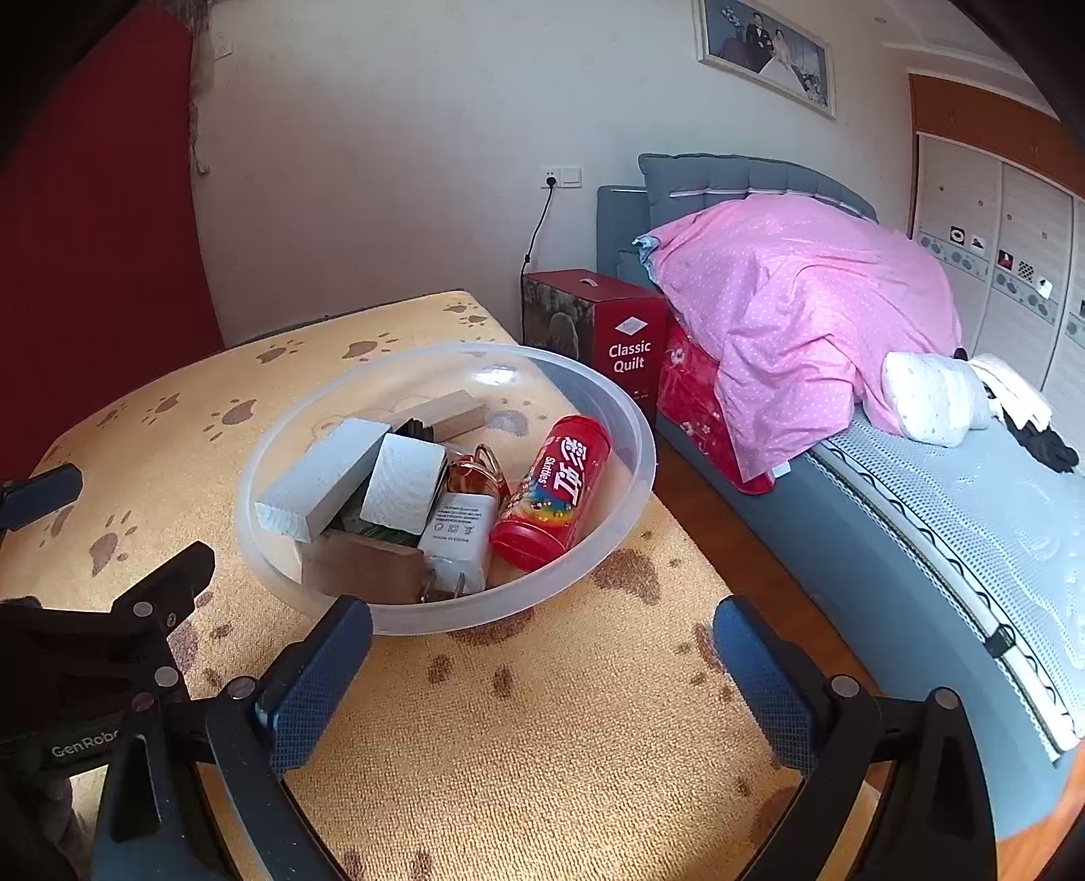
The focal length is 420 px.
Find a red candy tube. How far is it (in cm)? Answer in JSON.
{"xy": [553, 491], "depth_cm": 18.3}
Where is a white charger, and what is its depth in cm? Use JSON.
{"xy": [456, 535], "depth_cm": 16.9}
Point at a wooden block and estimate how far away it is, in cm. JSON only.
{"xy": [444, 410], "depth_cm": 26.1}
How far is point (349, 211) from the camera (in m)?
1.150
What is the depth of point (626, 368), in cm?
127.6
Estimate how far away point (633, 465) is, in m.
0.196
